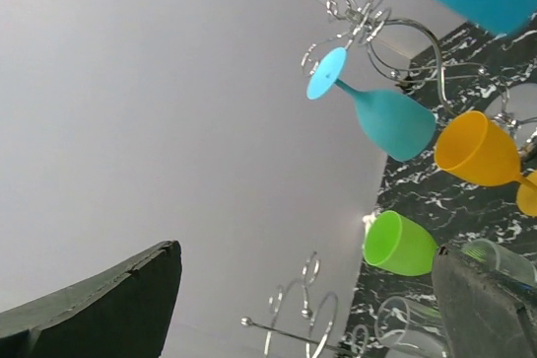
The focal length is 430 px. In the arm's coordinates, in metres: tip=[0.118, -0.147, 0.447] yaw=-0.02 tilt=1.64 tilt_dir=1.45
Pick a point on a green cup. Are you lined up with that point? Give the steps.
Green cup: at (398, 248)
Spot straight below the gripper: right of the picture
Gap right in the picture ≈ -0.203 m
Gap up in the picture ≈ 0.274 m
Picture right, in the arm's axes = (cos(yaw), sin(yaw)) = (cos(-0.02), sin(-0.02)) = (1.000, -0.020)
Picture up, in the arm's axes = (-sin(yaw), cos(yaw)) = (0.020, 1.000)
Move = gap right · picture right + gap up · picture up = -0.203 · (1.000, -0.020) + 0.274 · (0.020, 1.000) = (-0.198, 0.278) m
New position = tip + move = (0.118, -0.147) + (-0.198, 0.278) = (-0.080, 0.131) m
Distance to move = √((-0.198)² + 0.278²) = 0.341 m
Lined up (within 0.02 m)? 0.341 ≥ 0.02, so no
